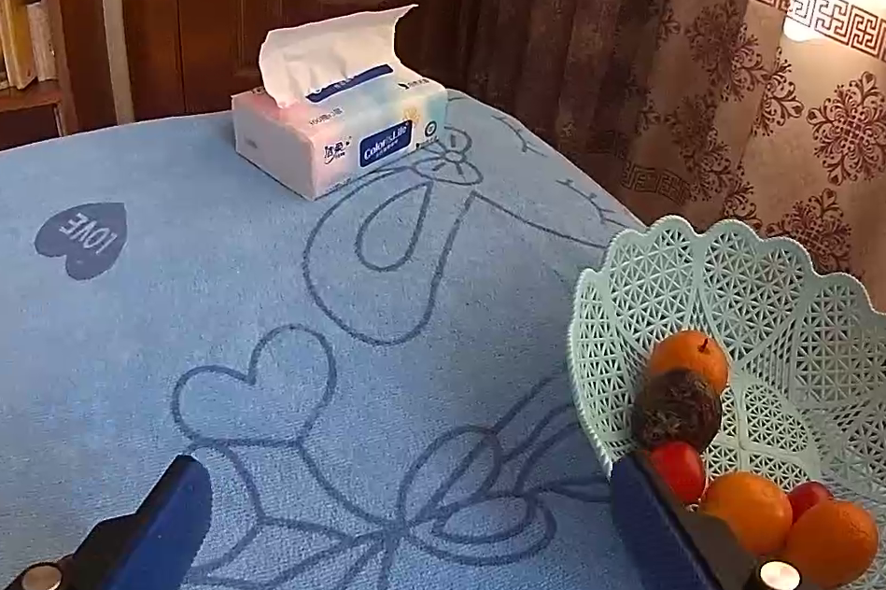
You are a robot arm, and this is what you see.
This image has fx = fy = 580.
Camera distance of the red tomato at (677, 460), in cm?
20.4
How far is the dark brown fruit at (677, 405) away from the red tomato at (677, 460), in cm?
2.4
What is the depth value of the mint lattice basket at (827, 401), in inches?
9.9
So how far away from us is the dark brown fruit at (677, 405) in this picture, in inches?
8.5
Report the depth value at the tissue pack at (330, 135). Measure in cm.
33.6
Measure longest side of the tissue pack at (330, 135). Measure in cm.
15.0
